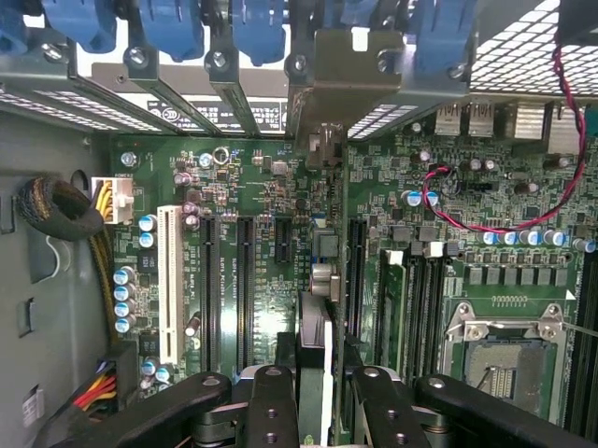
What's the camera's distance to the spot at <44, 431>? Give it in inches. 6.0 in
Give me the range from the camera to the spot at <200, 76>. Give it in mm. 99 mm
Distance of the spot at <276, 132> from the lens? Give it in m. 0.188 m
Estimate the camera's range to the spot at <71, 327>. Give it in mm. 179 mm
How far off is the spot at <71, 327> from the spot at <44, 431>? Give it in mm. 45 mm
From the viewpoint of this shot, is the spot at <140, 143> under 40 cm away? yes
